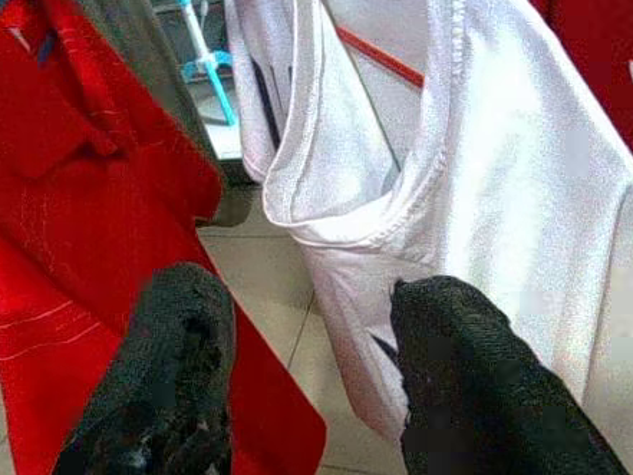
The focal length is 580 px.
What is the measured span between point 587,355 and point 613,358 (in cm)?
1.2

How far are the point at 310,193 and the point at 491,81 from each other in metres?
0.171

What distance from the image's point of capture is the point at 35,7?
16.04 inches

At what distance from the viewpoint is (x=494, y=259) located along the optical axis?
0.288m

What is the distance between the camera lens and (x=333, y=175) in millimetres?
402

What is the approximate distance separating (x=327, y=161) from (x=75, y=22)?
0.221m

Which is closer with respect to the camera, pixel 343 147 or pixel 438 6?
pixel 438 6

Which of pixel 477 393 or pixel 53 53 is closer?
pixel 477 393

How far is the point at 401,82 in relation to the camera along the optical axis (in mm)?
350

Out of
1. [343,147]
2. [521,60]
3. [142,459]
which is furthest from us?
[343,147]

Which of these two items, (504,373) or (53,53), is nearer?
(504,373)

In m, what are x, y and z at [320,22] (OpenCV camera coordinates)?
(0.002, -0.132, 0.357)

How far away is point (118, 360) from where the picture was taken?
0.073 m

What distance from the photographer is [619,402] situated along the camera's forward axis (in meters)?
0.284

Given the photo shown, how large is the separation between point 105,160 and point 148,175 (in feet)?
0.181

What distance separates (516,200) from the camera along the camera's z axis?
0.274 meters

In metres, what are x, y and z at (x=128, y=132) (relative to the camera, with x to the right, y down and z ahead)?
(-0.145, -0.081, 0.436)

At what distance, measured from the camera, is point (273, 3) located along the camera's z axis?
410 mm

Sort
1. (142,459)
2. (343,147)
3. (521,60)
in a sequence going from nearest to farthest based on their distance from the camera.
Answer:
(142,459), (521,60), (343,147)

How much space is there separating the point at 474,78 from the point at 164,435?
23.5cm

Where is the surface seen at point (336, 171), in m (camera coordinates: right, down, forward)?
(0.013, -0.045, 0.401)

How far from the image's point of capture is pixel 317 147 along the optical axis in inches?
15.58

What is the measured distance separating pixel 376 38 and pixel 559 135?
0.132 m
